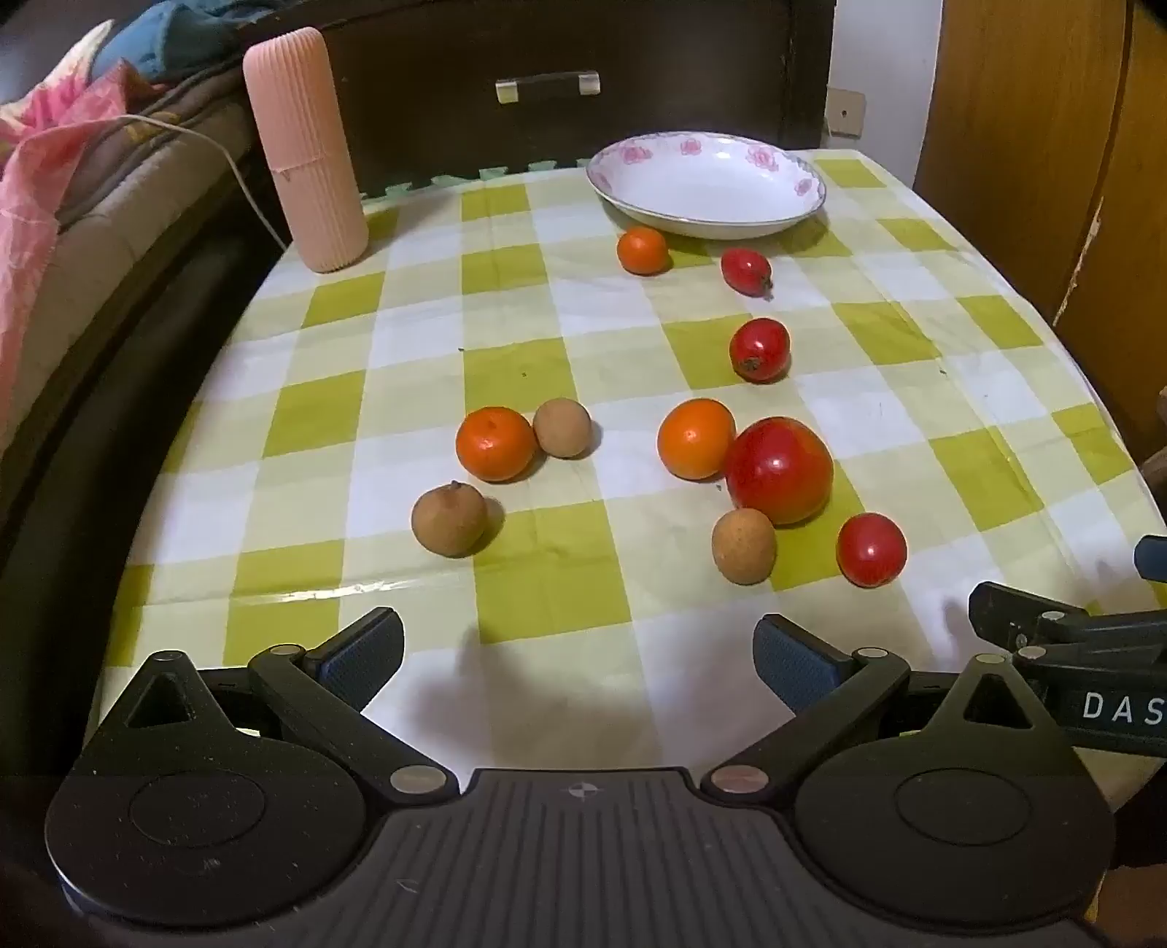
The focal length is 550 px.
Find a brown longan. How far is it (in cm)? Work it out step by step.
Position in the image: (449, 518)
Edge pixels: (429, 551), (473, 486)
Apparent size = sqrt((473 - 429)**2 + (551 - 486)**2) = 78 px
Real size ~ 3.0 cm
Distance from the camera = focal length * real size / apparent size = 550 * 3.0 / 78 = 21.2 cm
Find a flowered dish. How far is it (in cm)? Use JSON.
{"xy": [706, 184], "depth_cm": 39.3}
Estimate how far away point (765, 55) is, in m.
0.37
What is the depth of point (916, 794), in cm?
5.0
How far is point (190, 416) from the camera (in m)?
0.27
